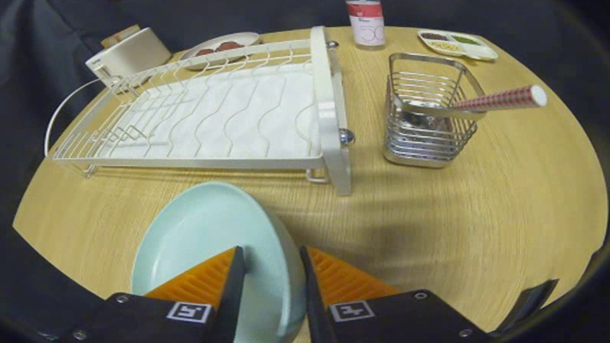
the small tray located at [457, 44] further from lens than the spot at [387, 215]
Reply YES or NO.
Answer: YES
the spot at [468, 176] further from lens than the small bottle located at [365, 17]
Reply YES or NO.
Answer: NO
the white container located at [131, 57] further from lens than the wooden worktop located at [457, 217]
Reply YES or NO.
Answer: YES
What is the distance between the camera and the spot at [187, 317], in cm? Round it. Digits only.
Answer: 6
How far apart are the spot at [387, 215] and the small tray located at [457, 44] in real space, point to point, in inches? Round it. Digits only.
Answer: 16
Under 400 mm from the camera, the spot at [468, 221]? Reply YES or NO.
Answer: YES
